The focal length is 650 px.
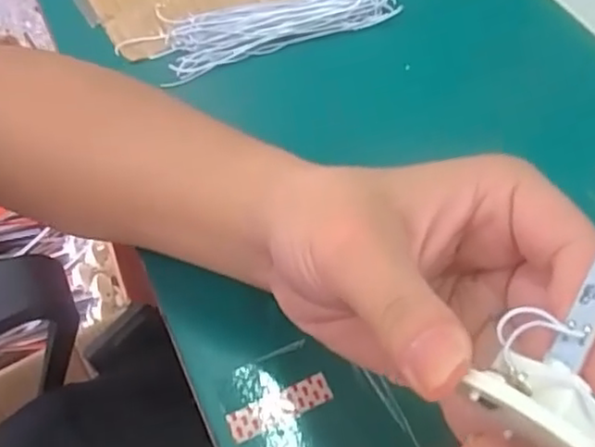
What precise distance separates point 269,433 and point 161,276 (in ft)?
0.28

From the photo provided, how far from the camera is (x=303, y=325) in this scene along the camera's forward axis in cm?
23.2

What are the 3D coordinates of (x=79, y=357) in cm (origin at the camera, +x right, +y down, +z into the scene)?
(-21.2, 12.9, 65.3)

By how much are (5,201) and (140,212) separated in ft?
0.32

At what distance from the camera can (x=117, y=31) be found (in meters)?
0.41

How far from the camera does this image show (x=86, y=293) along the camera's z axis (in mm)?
861

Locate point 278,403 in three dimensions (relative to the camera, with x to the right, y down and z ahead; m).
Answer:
(-0.008, 0.075, 0.282)

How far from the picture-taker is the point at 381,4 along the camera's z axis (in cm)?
40.2

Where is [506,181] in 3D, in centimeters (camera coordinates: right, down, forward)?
(6.0, -1.2, 18.6)

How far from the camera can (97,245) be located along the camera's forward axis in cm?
92.4

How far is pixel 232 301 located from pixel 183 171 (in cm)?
7.6

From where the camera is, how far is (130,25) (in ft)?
1.34

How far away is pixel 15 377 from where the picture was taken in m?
0.71

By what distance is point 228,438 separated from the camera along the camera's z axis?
0.907 feet

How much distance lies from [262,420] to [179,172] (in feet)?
0.36

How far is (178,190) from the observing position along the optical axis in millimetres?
256
